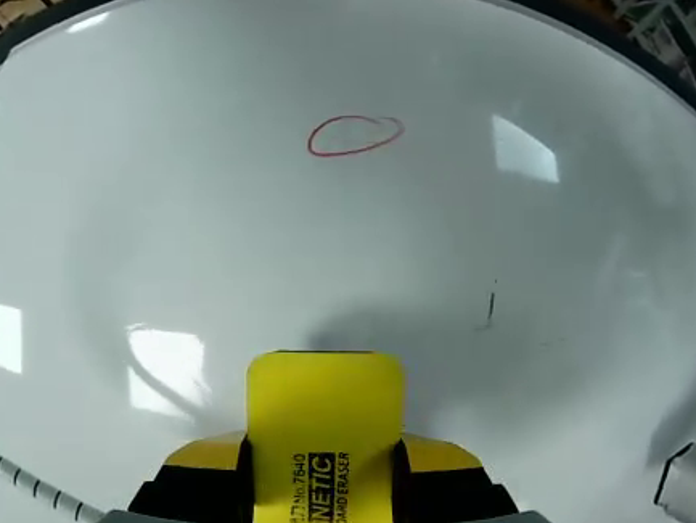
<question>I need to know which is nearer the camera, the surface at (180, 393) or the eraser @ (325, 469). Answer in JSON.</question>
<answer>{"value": "eraser @ (325, 469)"}</answer>
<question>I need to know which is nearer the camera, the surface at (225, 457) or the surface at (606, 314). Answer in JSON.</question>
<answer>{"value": "surface at (225, 457)"}</answer>
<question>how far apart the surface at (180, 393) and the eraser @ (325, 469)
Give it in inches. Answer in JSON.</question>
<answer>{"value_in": 3.8}</answer>
